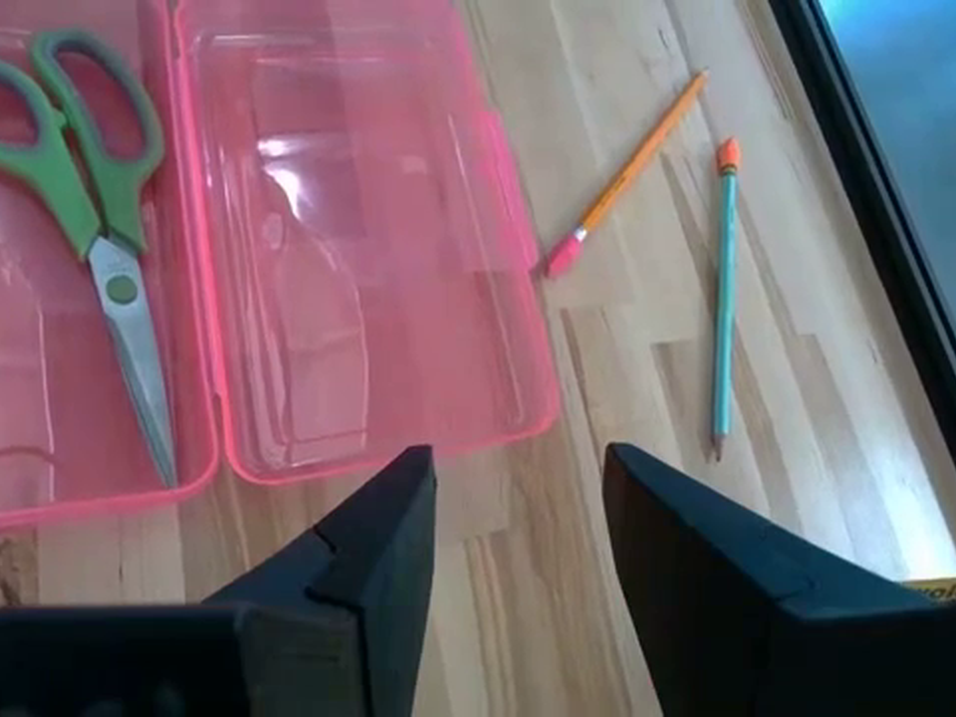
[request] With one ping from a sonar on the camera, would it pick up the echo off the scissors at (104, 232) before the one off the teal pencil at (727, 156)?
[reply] yes
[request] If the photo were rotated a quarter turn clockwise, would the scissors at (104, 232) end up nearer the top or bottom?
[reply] top
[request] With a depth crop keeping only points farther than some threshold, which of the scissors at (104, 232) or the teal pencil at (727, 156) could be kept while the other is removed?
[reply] the teal pencil
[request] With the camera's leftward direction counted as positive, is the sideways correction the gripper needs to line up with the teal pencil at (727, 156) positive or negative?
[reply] negative
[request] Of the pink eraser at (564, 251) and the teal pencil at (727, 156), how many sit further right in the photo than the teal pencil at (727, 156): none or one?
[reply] none
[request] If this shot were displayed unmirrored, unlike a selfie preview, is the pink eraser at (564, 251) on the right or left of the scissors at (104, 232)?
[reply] right
